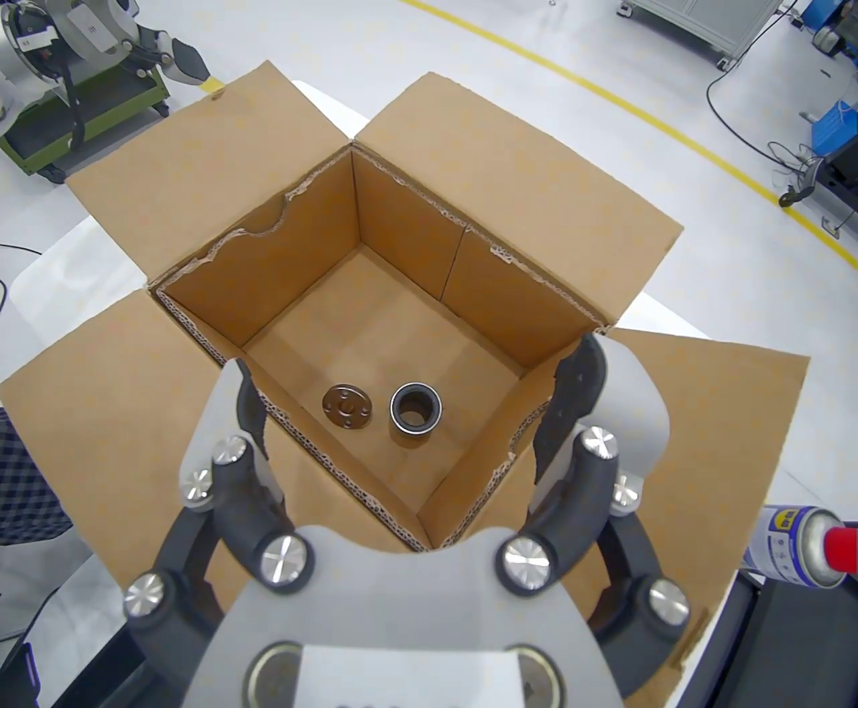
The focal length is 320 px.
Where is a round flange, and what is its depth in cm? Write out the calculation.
Location: (346, 406)
Opposite edges: (322, 399), (371, 413)
Size in the image = sqrt((371 - 322)**2 + (413 - 399)**2) = 51 px
True size ~ 5.5 cm
Depth = focal length * true size / size in the image = 320 * 5.5 / 51 = 34.5 cm
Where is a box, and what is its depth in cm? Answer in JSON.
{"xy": [451, 249], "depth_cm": 33.4}
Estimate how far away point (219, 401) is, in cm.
9.6
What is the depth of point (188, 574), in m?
0.067
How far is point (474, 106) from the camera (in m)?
0.315
